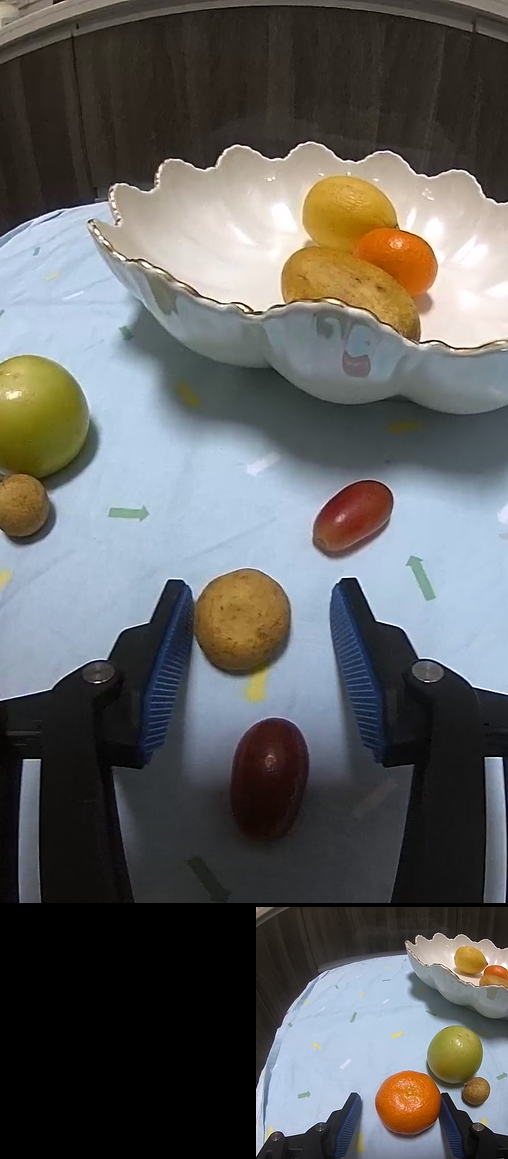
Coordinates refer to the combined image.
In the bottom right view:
What's the orange near [408, 1102]'s width? Measure in mm. Just the number. 43
Depth reading at the green fruit near [455, 1054]? Measure in mm. Just the number. 112
